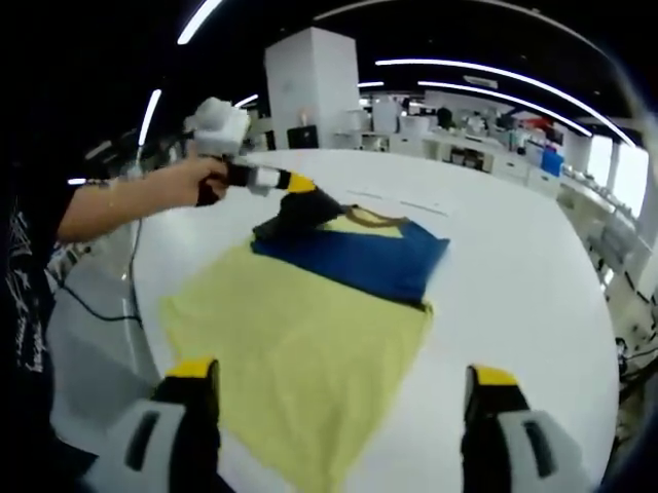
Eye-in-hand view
Where along the depth axis is the garment @ column 298, row 329, counting from the camera?
23.8 centimetres

the depth at the spot at pixel column 308, row 157?
106.3 centimetres

Tell me: the spot at pixel column 399, row 148 or the spot at pixel column 275, row 230, which is nearer the camera?
The spot at pixel column 275, row 230

The spot at pixel column 403, row 373 closer than 9 centimetres to the lens? True or false?
False

Camera distance of the spot at pixel column 508, row 212?
44.9 centimetres

